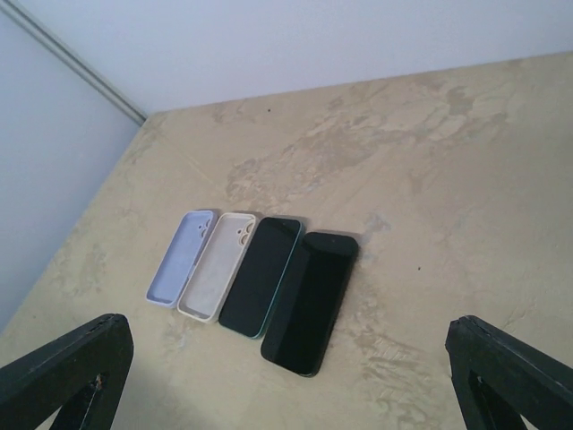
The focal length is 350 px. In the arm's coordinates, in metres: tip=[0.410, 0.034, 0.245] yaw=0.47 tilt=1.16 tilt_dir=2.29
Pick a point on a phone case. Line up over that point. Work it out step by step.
Phone case: at (206, 290)
Going straight down, the gripper lands at: (445, 423)
Error right in the image ≈ -0.258 m
Error up in the image ≈ 0.163 m
Image right, in the arm's axes = (cos(yaw), sin(yaw)) = (cos(0.47), sin(0.47)) = (0.892, 0.453)
Image up, in the arm's axes = (-sin(yaw), cos(yaw)) = (-0.453, 0.892)
Move = error right * image right + error up * image up = -0.258 * (0.892, 0.453) + 0.163 * (-0.453, 0.892) = (-0.304, 0.029) m
New position = tip + move = (0.410, 0.034) + (-0.304, 0.029) = (0.106, 0.063) m
Distance to move = sqrt((-0.304)^2 + 0.029^2) = 0.305 m
Lined up before moving (within 0.02 m)? 0.305 >= 0.02, so no
